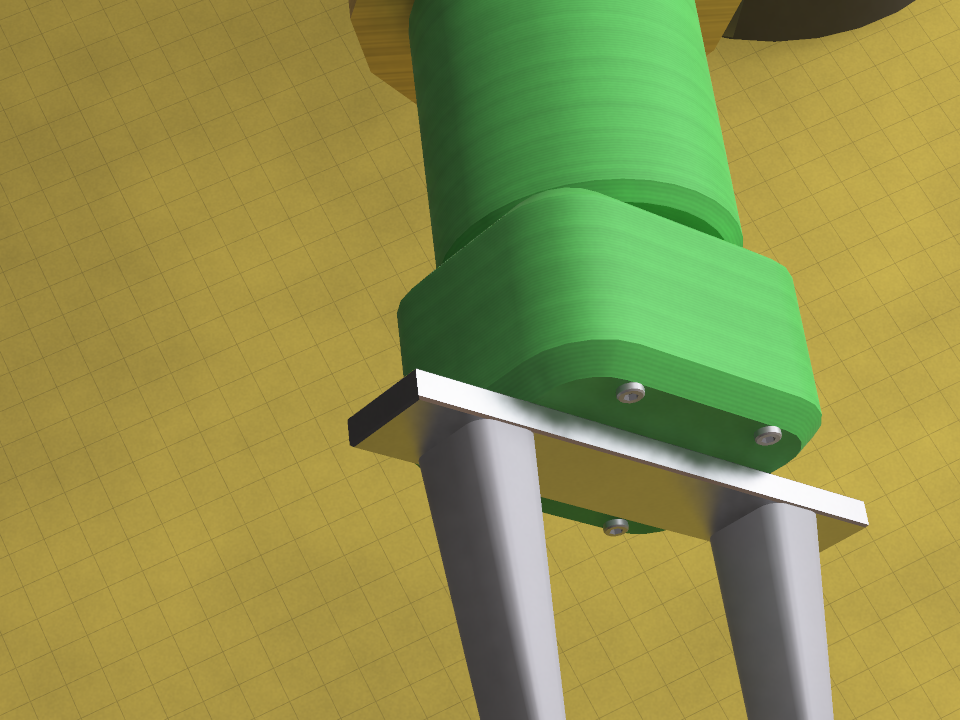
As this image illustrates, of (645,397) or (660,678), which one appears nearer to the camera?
(645,397)

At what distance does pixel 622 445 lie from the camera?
38.1 centimetres

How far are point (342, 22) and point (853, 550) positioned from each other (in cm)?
20.3

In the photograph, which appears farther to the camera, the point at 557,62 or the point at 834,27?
the point at 834,27

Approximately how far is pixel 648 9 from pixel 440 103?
4.4cm

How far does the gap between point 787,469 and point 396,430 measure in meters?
0.203

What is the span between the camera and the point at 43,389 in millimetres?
547

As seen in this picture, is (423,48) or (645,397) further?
(423,48)

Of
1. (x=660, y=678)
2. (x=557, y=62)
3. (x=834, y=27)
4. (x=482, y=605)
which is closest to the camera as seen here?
(x=482, y=605)

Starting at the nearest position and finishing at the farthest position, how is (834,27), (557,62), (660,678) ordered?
(557,62) < (660,678) < (834,27)

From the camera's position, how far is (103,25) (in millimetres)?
594

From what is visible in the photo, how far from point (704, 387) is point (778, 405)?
0.060 ft

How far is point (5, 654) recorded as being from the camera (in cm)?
51.7

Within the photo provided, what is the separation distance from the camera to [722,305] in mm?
388

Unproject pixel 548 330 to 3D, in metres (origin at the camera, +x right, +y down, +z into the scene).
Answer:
(0.012, -0.005, 0.367)

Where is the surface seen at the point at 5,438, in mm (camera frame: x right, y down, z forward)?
(-120, 20, 541)

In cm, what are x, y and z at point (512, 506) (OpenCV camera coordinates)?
(0.5, 2.4, 35.7)

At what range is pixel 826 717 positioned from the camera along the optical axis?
15.19 inches

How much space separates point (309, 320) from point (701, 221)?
0.180 m

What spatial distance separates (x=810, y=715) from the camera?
0.383 metres

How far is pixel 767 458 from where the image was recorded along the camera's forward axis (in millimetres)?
400

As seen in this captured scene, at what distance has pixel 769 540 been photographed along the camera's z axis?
15.75 inches

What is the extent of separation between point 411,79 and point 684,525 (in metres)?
0.120
